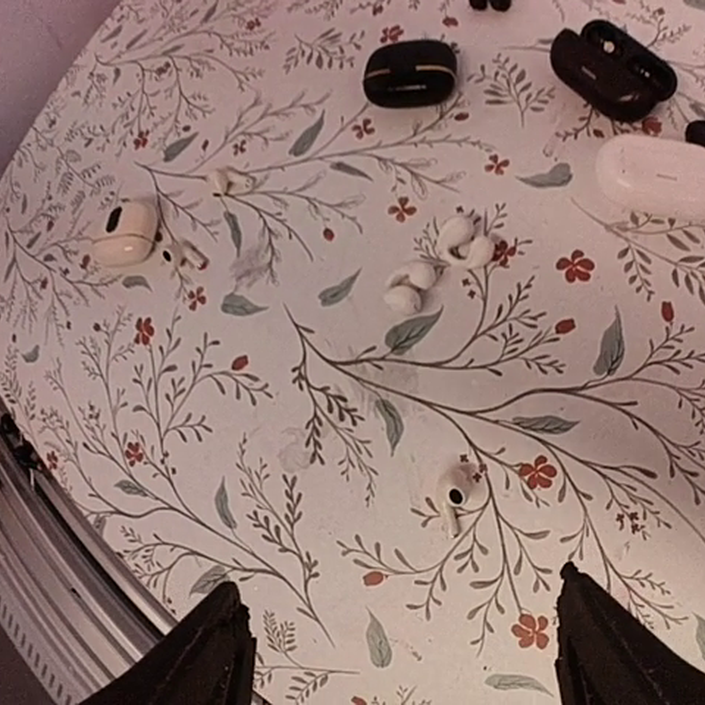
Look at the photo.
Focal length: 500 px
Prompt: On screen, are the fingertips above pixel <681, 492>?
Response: no

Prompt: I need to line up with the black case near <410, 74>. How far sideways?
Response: right: 0.3 inches

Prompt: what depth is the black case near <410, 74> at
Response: 9.6 inches

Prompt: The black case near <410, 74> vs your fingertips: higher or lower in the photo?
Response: higher

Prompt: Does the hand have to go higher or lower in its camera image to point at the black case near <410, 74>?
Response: up

